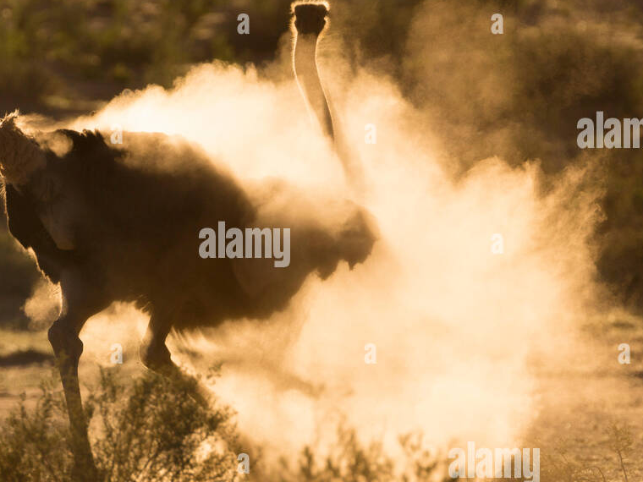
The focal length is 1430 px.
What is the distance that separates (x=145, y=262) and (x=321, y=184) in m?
1.23

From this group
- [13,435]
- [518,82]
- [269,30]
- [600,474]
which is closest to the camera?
[13,435]

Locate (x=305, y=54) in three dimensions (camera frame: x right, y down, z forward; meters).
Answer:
(-0.09, -1.02, 7.89)

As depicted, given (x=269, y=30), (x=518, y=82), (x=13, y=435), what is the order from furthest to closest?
(x=269, y=30)
(x=518, y=82)
(x=13, y=435)

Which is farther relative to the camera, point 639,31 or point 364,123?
point 639,31

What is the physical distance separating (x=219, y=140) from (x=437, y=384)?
2.30 m

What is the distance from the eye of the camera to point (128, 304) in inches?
284

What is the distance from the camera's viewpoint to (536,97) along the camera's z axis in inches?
806

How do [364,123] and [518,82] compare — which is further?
[518,82]

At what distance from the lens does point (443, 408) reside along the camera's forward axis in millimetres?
8964

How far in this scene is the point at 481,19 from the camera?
24.8m

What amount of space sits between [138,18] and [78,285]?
780 inches

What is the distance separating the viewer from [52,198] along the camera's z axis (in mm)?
6701

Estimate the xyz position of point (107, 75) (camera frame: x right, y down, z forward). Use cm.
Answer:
(-343, -264, 2286)

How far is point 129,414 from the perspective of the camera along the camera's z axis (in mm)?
6674

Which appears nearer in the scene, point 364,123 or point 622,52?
point 364,123

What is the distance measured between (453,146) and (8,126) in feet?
26.4

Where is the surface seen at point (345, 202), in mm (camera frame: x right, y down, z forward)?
(125, -200, 7488)

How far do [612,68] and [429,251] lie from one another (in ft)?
48.3

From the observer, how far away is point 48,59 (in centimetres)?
2353

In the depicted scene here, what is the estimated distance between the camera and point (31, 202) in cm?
675

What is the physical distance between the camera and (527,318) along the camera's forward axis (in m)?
9.77

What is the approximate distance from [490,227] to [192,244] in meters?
2.66
